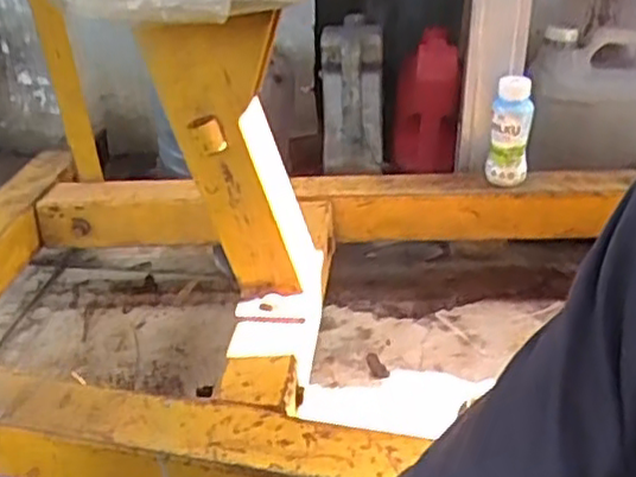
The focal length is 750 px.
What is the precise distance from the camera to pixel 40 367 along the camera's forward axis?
978 mm

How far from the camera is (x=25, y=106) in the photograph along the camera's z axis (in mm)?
1386

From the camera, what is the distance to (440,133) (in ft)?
3.716

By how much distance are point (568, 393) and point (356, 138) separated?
2.849 ft

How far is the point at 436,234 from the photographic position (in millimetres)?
1003

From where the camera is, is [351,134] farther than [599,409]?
Yes

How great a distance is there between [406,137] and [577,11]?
0.962ft

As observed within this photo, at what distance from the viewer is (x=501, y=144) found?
0.942 metres

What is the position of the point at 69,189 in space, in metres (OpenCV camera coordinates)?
(-0.339, -0.067, 1.020)

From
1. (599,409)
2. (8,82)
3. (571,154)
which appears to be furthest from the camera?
(8,82)

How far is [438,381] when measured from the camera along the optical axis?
3.021ft

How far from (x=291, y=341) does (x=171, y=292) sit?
40.9 cm

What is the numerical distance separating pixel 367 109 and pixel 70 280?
0.506 meters

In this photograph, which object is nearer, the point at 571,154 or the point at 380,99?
the point at 571,154

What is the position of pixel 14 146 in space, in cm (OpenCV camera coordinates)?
(-60.5, -18.4, 148.8)

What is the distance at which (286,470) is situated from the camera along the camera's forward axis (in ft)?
1.979

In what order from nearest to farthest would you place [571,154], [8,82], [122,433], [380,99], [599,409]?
[599,409] → [122,433] → [571,154] → [380,99] → [8,82]

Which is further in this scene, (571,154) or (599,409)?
(571,154)

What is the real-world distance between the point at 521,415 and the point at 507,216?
0.687 meters

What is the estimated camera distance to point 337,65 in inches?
41.27

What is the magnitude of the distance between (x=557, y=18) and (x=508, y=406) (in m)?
0.819

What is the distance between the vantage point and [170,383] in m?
0.954

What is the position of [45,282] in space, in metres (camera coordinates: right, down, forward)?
(-0.411, 0.067, 1.128)
